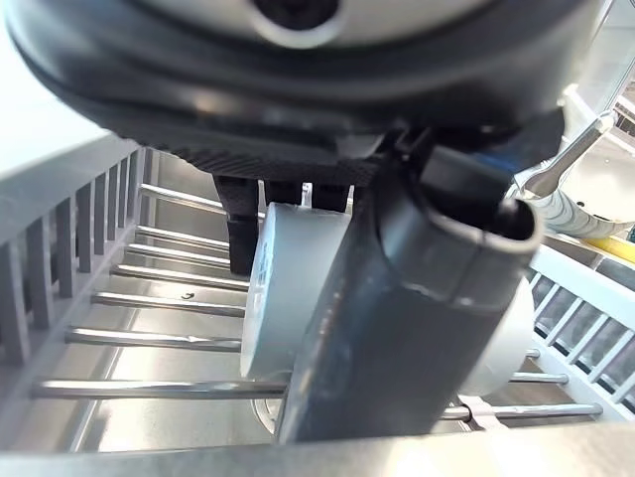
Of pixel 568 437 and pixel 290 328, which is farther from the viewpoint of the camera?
pixel 290 328

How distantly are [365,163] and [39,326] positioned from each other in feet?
0.454

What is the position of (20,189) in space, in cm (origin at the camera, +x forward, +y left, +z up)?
(9.7, 10.1, 2.0)

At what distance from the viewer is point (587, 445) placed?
0.067m

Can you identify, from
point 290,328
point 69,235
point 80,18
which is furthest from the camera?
point 69,235

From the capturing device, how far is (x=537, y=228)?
0.060 m

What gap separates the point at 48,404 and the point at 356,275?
132mm

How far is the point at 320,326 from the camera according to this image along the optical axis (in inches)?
2.80

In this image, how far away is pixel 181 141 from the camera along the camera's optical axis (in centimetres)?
6.1

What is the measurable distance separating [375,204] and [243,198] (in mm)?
74

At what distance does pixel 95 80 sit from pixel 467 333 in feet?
0.269

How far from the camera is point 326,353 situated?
6.8 centimetres

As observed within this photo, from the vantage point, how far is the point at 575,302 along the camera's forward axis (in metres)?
0.239

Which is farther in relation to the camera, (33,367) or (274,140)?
(33,367)

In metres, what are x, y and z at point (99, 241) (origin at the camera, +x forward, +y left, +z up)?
(0.164, 0.125, 0.004)

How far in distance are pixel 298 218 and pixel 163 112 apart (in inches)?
2.28

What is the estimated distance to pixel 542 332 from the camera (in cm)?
25.2

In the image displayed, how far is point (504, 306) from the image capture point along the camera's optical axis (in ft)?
0.212

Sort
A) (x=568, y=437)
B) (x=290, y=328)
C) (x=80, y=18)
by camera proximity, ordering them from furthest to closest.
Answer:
(x=290, y=328)
(x=568, y=437)
(x=80, y=18)

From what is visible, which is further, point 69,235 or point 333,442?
point 69,235

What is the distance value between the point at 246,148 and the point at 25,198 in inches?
3.69

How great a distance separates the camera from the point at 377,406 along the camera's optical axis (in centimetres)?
7.0

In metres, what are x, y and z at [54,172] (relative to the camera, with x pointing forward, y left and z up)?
(0.113, 0.104, 0.029)
